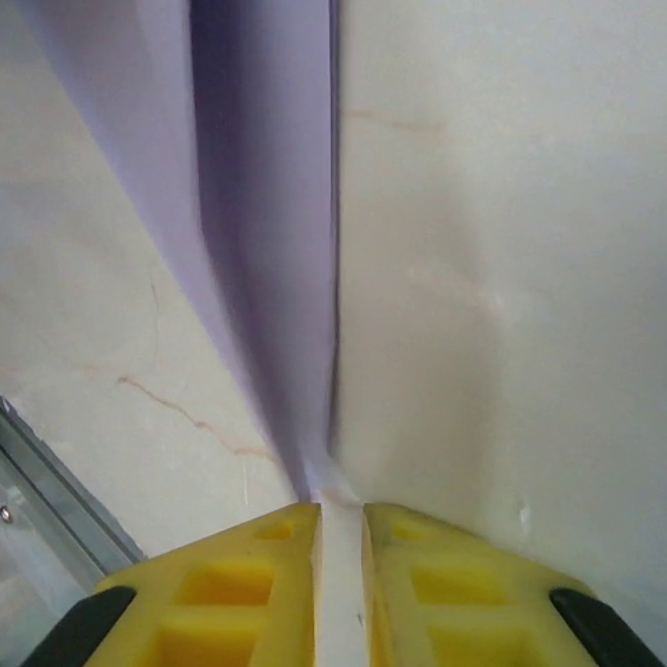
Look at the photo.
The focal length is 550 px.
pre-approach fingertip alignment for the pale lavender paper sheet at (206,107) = Left 2.3 cm / up 6.5 cm.
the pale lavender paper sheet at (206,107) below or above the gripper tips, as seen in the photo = Above.
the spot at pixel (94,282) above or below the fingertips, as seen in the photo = Above.
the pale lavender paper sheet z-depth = 9.2 cm.
